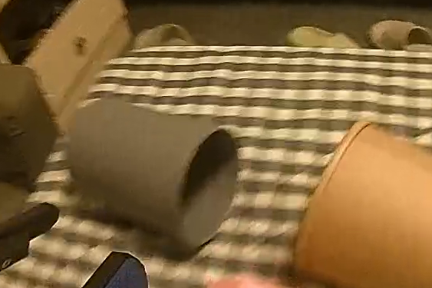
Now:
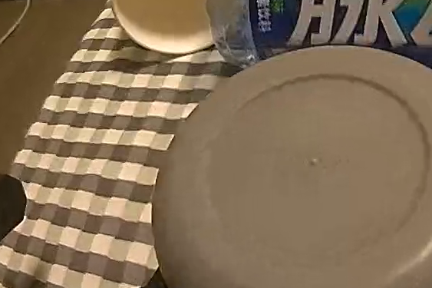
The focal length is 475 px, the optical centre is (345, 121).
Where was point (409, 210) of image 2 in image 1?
out of view
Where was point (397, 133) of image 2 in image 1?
out of view
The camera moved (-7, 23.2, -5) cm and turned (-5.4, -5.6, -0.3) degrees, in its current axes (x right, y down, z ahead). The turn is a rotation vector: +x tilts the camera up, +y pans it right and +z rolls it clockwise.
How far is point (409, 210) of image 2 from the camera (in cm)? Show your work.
Match in image 1: out of view, so can't triangulate
Depth ≈ 8.4 cm
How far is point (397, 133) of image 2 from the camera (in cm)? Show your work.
Match in image 1: out of view, so can't triangulate
Depth ≈ 9.4 cm
